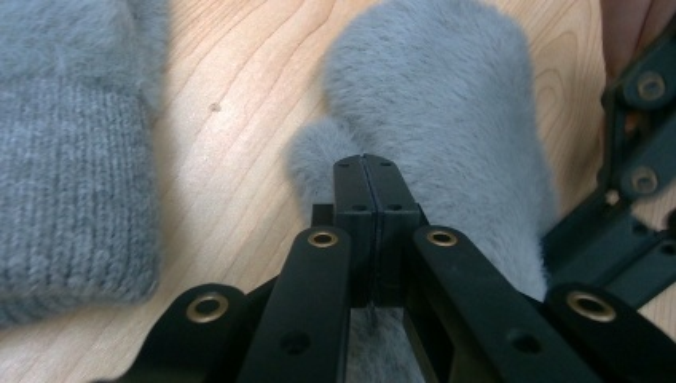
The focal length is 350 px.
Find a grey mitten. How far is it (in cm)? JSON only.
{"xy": [428, 83], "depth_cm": 12.6}
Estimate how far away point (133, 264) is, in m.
0.08
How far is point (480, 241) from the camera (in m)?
0.11
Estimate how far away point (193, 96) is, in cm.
13.8
